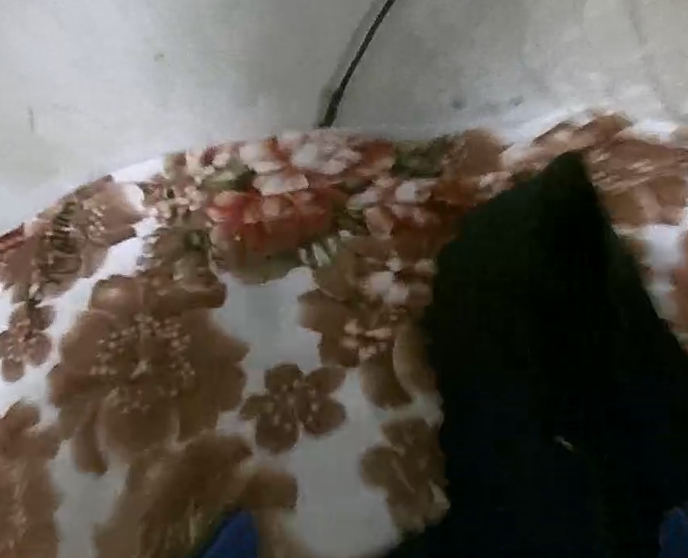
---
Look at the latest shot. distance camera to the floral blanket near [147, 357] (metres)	0.420
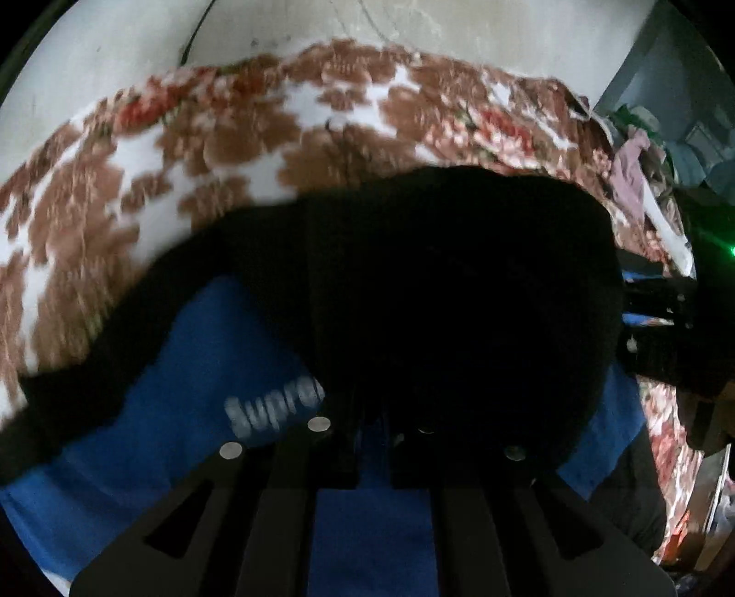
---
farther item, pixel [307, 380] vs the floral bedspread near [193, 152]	floral bedspread near [193, 152]
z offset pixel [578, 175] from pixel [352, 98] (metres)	0.138
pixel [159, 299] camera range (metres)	0.178
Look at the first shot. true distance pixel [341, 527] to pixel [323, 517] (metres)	0.015
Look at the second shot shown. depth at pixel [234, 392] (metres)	0.168
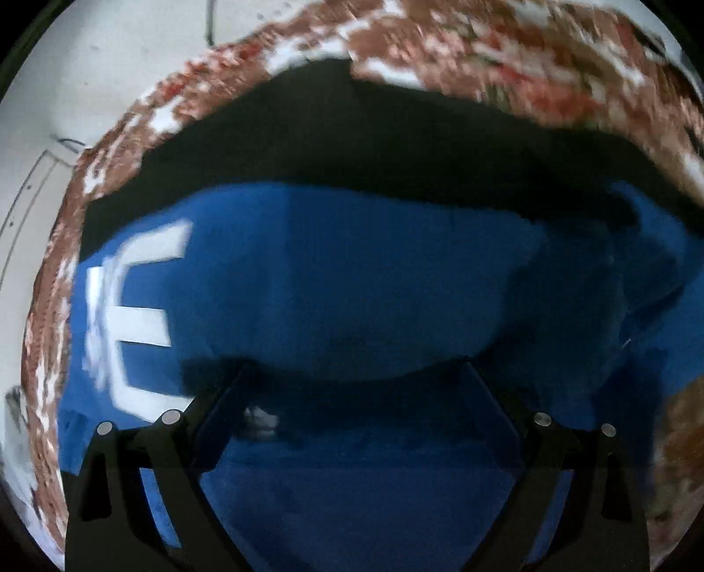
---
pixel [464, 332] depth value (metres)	0.113
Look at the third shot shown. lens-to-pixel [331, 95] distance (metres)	0.179
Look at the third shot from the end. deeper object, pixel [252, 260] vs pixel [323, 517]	pixel [252, 260]
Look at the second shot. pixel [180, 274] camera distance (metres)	0.188
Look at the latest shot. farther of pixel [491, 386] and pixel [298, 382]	pixel [298, 382]
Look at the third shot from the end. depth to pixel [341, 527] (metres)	0.316
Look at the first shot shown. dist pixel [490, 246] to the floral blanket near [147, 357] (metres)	0.312
